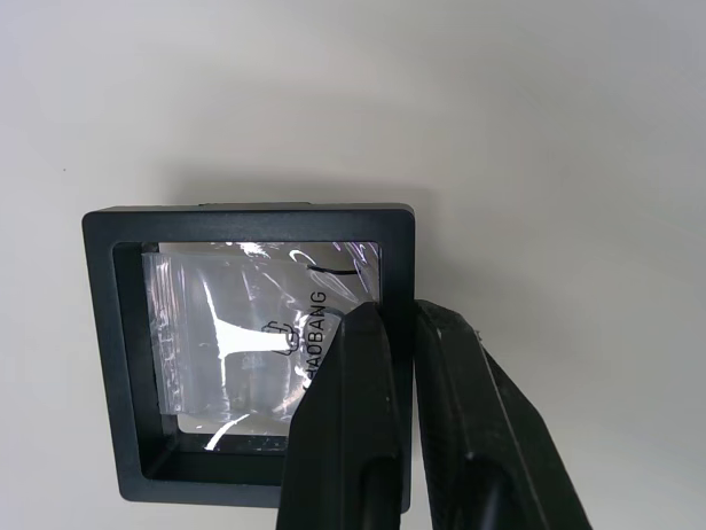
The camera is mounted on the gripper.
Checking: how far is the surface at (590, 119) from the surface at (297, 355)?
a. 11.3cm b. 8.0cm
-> b. 8.0cm
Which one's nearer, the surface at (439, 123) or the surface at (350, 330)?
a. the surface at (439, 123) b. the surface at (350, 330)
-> b. the surface at (350, 330)
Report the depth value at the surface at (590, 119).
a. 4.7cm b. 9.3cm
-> b. 9.3cm
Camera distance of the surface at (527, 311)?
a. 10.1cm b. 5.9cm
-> a. 10.1cm
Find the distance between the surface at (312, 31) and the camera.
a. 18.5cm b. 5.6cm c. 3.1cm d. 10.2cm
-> d. 10.2cm
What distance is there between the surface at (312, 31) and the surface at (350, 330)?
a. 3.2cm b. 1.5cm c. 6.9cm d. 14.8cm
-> c. 6.9cm
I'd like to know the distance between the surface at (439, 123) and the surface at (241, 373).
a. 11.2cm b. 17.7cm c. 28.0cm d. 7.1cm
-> d. 7.1cm
